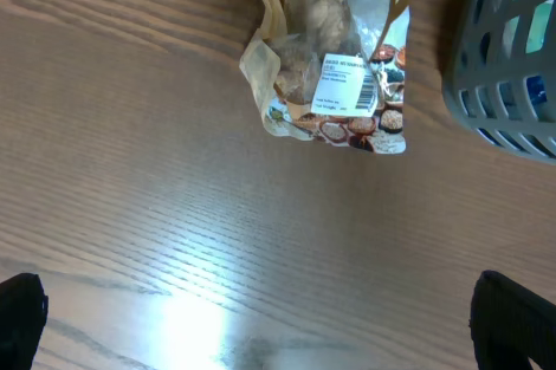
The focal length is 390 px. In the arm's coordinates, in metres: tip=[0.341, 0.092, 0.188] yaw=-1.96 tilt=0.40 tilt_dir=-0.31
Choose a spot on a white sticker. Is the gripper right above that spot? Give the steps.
White sticker: at (347, 88)
Where the gripper would land: (235, 189)
Error right in the picture ≈ 0.074 m
Error up in the picture ≈ 0.075 m
Picture right, in the arm's axes = (cos(yaw), sin(yaw)) = (cos(-1.96), sin(-1.96)) = (-0.379, -0.925)
Picture up, in the arm's axes = (-sin(yaw), cos(yaw)) = (0.925, -0.379)
Move = error right × picture right + error up × picture up = 0.074 × (-0.379, -0.925) + 0.075 × (0.925, -0.379) = (0.041, -0.097) m
Target = tip + move = (0.341, 0.092) + (0.041, -0.097) = (0.382, -0.005) m
Length of the move = √(0.041² + (-0.097)²) = 0.105 m
Lined up (within 0.02 m)? 0.105 ≥ 0.02, so no
